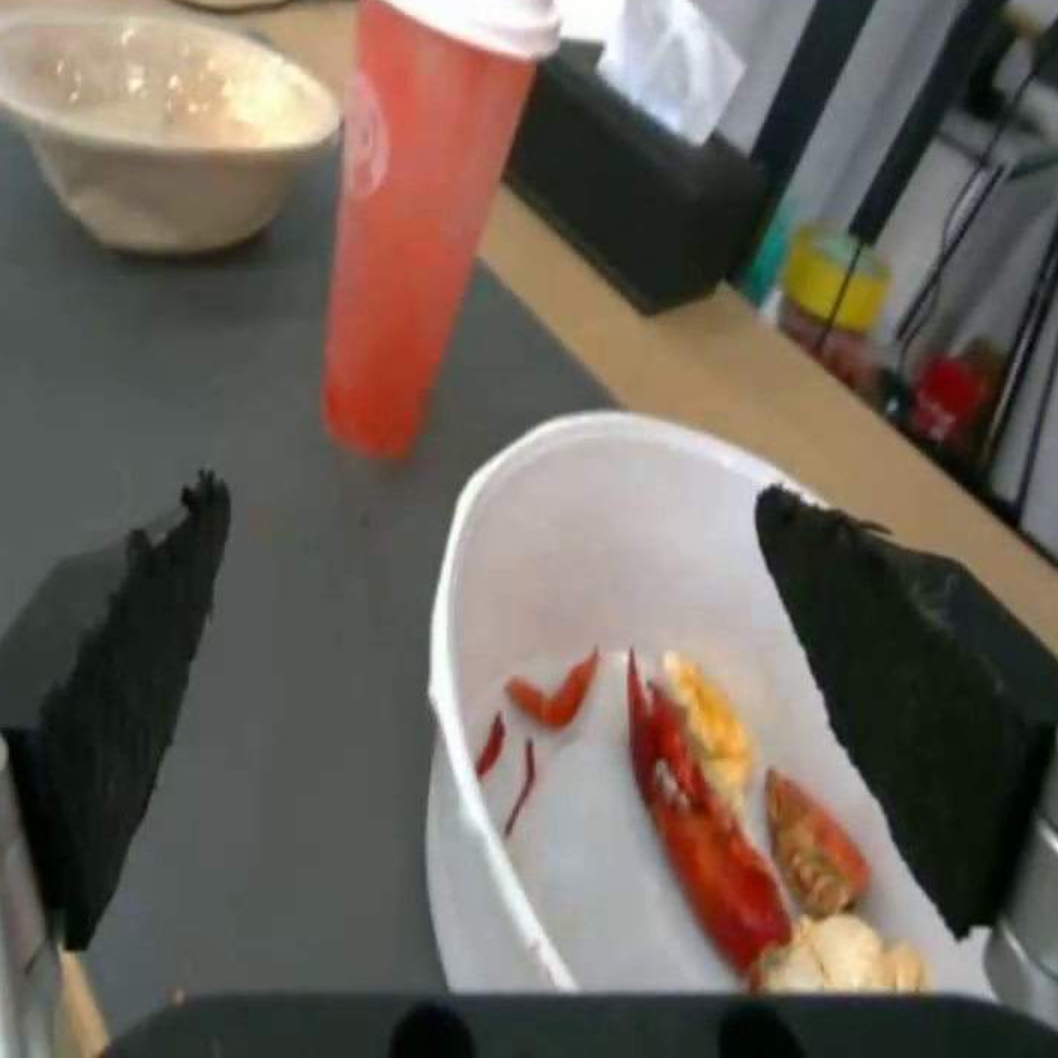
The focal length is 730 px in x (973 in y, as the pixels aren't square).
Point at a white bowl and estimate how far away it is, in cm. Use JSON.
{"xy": [158, 141], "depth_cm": 37.3}
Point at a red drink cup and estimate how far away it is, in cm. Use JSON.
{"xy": [433, 96], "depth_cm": 28.0}
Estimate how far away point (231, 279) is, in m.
0.446
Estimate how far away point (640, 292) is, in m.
0.604
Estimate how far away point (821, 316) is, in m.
0.866
